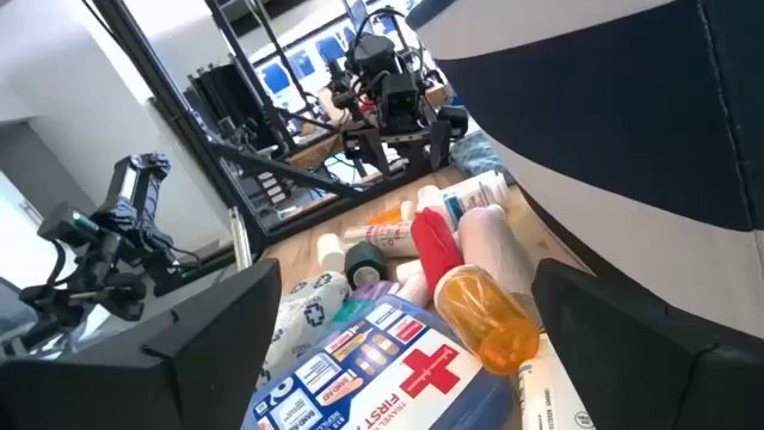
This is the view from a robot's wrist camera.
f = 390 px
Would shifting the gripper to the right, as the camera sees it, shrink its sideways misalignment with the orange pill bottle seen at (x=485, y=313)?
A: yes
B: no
A: yes
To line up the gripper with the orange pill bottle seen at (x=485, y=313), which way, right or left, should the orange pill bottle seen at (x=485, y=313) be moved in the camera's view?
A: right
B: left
B: left
